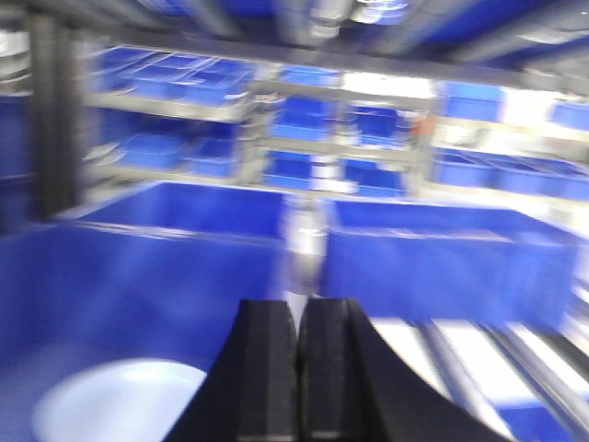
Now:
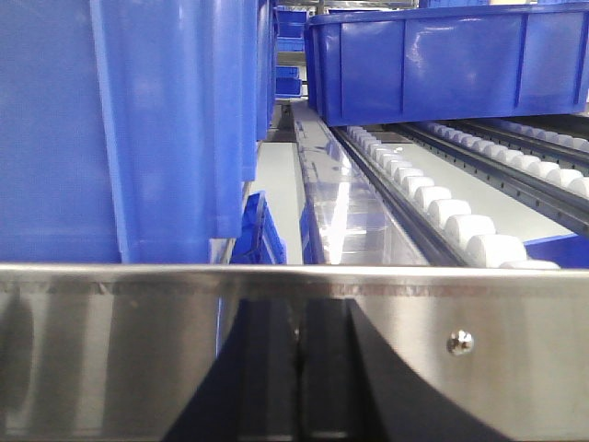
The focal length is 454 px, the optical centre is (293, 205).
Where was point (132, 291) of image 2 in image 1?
out of view
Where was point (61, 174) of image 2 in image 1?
out of view
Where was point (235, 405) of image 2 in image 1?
on the gripper
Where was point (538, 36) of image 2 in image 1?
[526, 262]
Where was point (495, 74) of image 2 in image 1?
[486, 289]
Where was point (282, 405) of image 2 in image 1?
on the gripper
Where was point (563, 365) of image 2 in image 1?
out of view
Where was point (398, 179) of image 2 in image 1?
out of view
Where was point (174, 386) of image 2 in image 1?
out of view
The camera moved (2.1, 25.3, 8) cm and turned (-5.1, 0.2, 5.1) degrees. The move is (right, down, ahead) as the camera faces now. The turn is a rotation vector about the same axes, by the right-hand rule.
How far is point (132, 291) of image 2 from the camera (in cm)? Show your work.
Match in image 1: out of view, so can't triangulate
Depth ≈ 15.2 cm
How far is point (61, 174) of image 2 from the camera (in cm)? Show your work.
Match in image 1: out of view, so can't triangulate
Depth ≈ 15.6 cm
